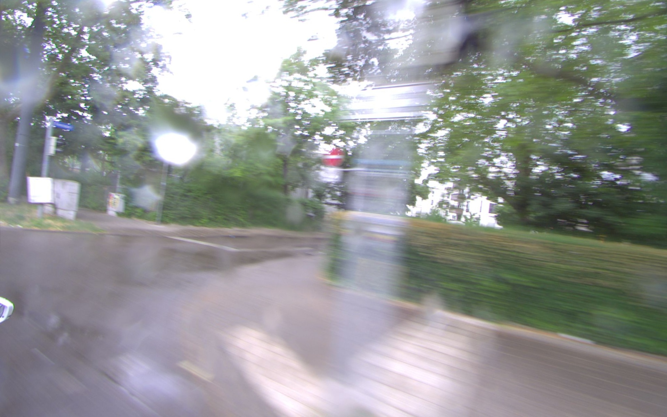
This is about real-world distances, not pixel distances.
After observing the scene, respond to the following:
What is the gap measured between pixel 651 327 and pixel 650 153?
8.98 ft

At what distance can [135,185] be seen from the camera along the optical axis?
16258mm

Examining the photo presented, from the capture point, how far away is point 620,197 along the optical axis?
48.5 feet

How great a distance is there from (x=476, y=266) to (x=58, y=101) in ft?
80.2

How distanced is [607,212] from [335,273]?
46.5 ft

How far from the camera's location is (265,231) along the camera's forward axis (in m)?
20.7

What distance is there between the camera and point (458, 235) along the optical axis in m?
5.96

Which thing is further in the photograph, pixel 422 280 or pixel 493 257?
pixel 422 280

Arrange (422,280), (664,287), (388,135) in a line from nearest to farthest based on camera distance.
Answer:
1. (388,135)
2. (664,287)
3. (422,280)

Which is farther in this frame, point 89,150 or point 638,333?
point 89,150

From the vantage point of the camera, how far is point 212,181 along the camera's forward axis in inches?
701

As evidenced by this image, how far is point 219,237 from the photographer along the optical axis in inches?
618

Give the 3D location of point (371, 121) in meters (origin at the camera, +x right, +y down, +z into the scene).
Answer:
(0.24, -0.61, 2.24)

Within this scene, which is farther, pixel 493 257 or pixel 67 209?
pixel 67 209

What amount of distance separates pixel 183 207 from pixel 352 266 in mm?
12099

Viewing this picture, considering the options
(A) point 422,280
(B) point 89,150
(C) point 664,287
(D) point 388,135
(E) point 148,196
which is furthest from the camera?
(B) point 89,150

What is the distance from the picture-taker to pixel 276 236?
1907cm

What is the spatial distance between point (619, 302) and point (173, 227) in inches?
627

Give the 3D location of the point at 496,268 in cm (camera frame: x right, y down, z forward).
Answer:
(268, 80, 567)

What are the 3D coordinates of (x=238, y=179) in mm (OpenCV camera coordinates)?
(-5166, -1986, 18292)

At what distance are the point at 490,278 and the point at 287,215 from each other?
58.0 feet

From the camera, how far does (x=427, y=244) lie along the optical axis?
6.23m

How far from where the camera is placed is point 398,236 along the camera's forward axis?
649cm
